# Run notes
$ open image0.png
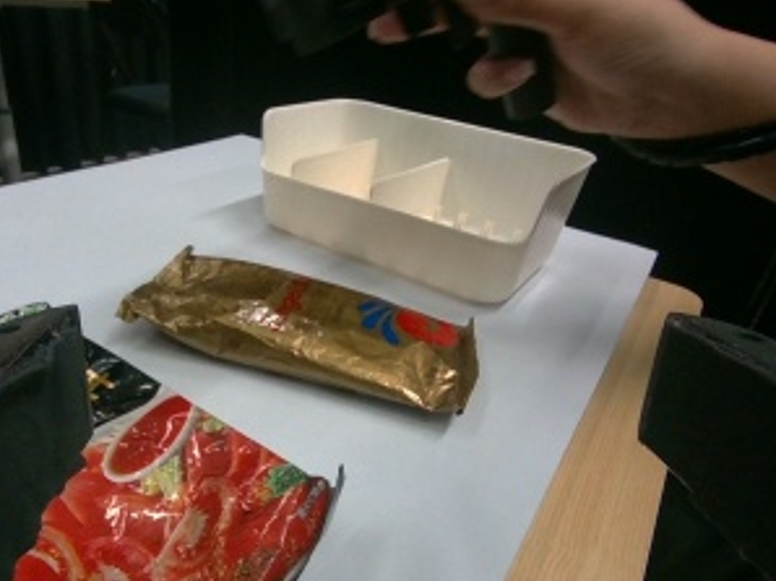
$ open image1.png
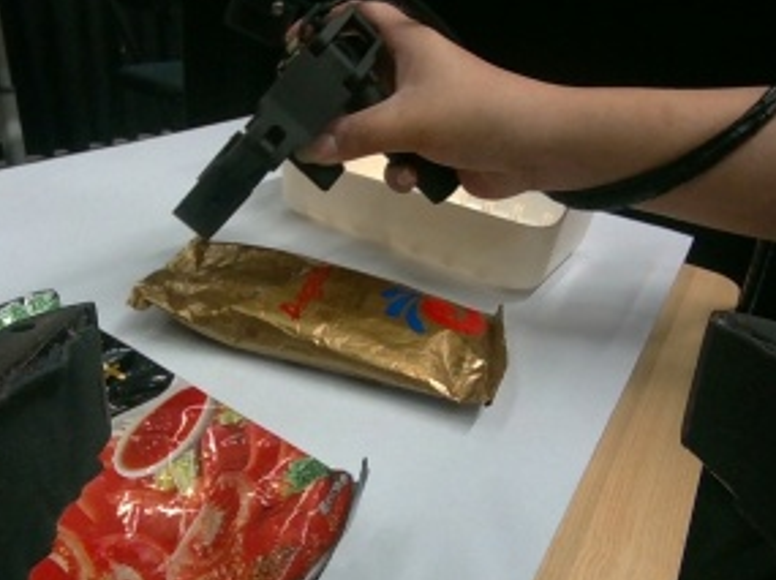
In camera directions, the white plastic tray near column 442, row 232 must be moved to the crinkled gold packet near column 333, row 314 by 2.8 inches left, 2.1 inches down and 3.5 inches back.
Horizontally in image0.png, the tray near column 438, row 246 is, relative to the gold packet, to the right.
